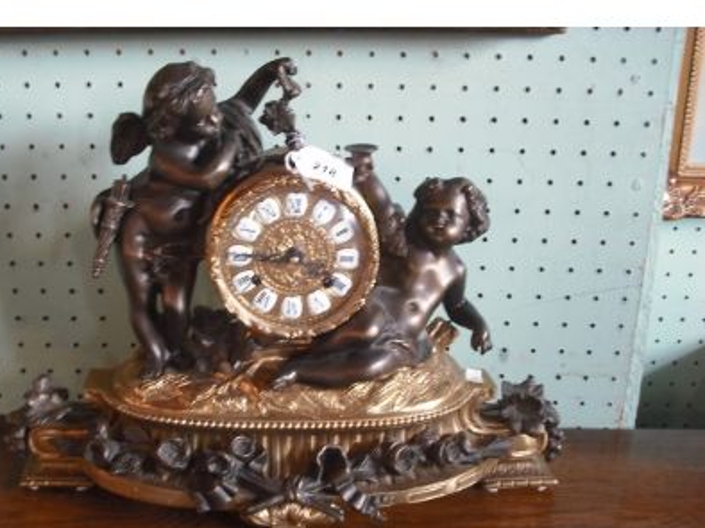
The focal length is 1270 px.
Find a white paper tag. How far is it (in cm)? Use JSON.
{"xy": [321, 167], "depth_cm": 103.0}
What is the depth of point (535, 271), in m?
1.26
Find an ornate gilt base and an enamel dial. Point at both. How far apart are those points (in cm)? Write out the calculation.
Ornate gilt base: pixel (288, 442), depth ≈ 107.3 cm
Enamel dial: pixel (292, 255), depth ≈ 105.3 cm
Gap in the image plane ≈ 15.7 cm
Depth gap = 107.3 - 105.3 = 2.0 cm
Total distance = sqrt(gap in the image plane^2 + depth gap^2) = sqrt(15.7^2 + 2.0^2) = 15.8 cm
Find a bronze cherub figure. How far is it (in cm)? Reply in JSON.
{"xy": [403, 289], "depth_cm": 109.8}
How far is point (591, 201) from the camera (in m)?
1.23
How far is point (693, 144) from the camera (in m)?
1.29
